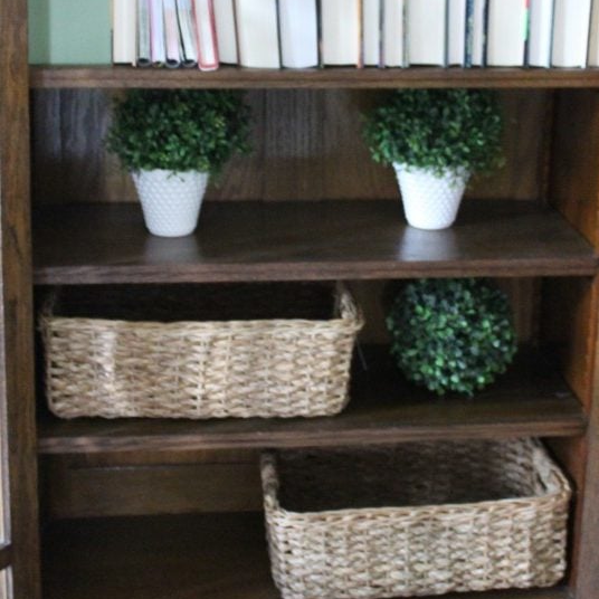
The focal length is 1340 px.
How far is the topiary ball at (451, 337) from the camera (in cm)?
197.3
